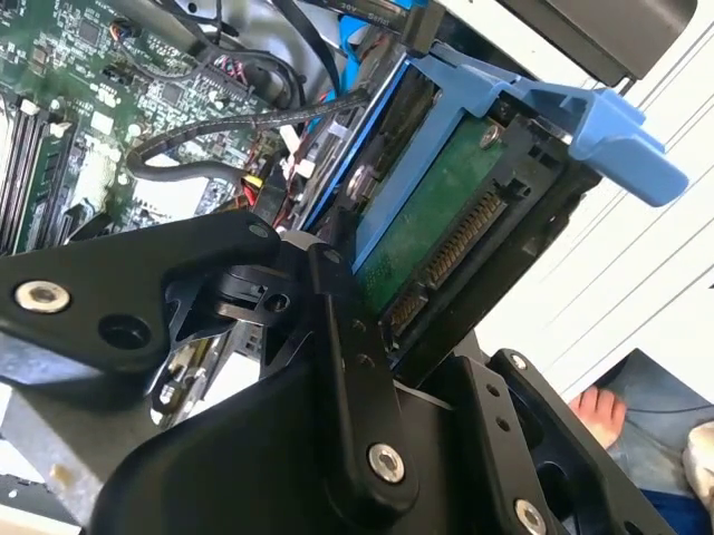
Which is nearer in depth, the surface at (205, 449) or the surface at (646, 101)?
surface at (205, 449)
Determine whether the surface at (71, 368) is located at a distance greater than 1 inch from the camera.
yes
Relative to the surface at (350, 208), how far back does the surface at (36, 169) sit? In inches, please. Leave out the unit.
5.9
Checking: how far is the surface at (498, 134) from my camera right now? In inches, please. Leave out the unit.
3.9
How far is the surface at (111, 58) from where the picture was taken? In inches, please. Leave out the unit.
11.6
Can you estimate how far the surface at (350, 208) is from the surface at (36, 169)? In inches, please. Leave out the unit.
10.8
